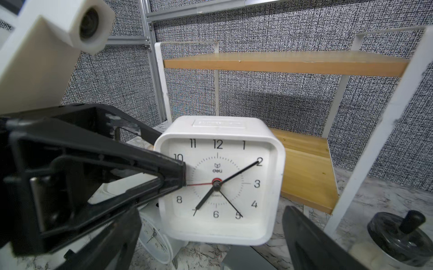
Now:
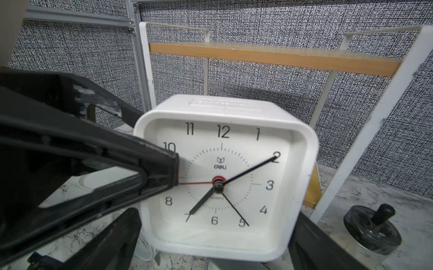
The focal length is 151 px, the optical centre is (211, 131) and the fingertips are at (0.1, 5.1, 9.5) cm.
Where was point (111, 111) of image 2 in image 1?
[132, 131]
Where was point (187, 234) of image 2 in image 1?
[194, 226]
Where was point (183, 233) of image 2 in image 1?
[191, 225]
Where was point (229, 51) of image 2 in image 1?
[235, 63]
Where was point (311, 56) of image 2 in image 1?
[315, 62]
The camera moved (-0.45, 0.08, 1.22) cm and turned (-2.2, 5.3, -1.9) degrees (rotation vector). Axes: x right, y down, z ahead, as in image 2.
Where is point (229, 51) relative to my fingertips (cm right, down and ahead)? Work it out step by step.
Same point in image 1: (235, 63)
Lens distortion: small
Without the rotation = (235, 63) rotated by (2.2, -5.3, 1.9) degrees = (223, 57)
Disparity in x = 223 − 229 = -6 px, too small to triangulate
Depth ≈ 18.1 cm
Right of the camera ≈ 2.1 cm
Down from the camera ≈ -8.9 cm
Offset = (right, down, depth) − fingertips = (2.1, -8.9, 18.1) − (0.1, 5.1, 9.5) = (2.0, -14.0, 8.6) cm
Is that point where the fingertips would close? no
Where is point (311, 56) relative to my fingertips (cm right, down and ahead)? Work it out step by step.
Same point in image 1: (315, 62)
Lens distortion: small
Without the rotation = (315, 62) rotated by (2.2, -5.3, 1.9) degrees = (299, 62)
Disparity in x = 299 − 311 = -12 px
Pixels from centre = 299 − 211 = 88 px
Depth = (focal length × move right − pixels from centre × move ahead) / disparity = (151 × (-0.45) − 88 × 1.22) / (-12) = (-67.95 − 107.36) / (-12) = -175.31 / (-12) = 14.6 cm
Right of the camera ≈ 9.7 cm
Down from the camera ≈ -6.7 cm
Offset = (right, down, depth) − fingertips = (9.7, -6.7, 14.6) − (0.1, 5.1, 9.5) = (9.6, -11.8, 5.1) cm
Is that point where the fingertips would close? no
